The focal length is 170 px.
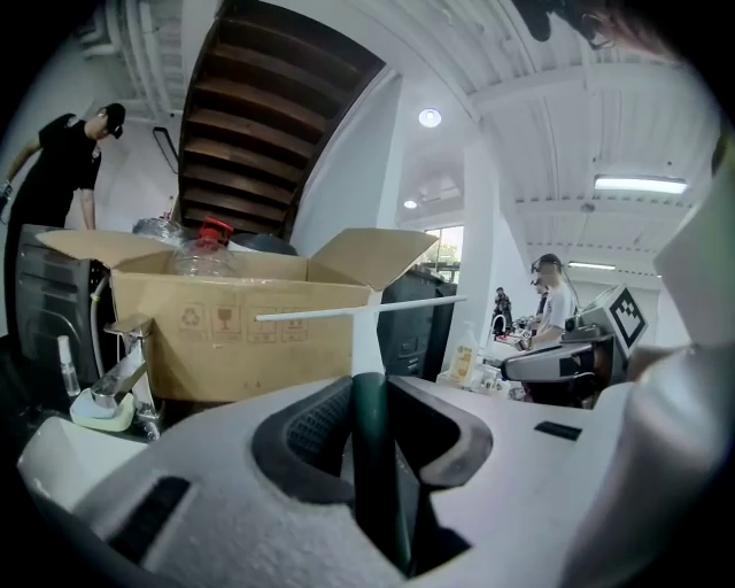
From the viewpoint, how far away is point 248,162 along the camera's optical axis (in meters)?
1.171

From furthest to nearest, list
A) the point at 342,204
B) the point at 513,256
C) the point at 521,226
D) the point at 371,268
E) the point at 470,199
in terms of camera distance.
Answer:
the point at 513,256
the point at 521,226
the point at 470,199
the point at 342,204
the point at 371,268

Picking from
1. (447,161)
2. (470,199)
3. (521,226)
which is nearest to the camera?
(470,199)

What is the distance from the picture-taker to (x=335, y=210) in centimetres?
107.8

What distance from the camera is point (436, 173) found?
3.494m

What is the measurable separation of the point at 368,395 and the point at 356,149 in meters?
1.397

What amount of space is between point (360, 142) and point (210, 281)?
1.289 m

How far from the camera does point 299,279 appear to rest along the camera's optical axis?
0.816 metres

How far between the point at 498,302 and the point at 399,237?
511.8 centimetres

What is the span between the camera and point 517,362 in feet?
0.485

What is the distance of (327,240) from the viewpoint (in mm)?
1105

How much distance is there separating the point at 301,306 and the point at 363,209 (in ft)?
2.192

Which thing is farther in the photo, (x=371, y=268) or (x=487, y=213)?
(x=487, y=213)

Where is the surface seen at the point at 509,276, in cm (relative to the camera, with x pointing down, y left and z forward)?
(-49.5, -428.4, 432.2)

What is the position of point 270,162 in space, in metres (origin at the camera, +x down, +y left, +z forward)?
(-1.236, 0.909, 1.285)

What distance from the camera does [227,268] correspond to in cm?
49.3

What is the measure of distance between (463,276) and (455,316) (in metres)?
0.308

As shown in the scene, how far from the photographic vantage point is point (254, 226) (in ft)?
6.067

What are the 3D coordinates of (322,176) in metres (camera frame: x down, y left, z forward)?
(-1.184, 0.450, 1.535)

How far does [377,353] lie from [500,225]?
1589 millimetres

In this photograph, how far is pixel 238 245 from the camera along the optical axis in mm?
965

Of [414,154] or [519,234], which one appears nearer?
[519,234]

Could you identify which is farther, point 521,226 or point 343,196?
point 521,226
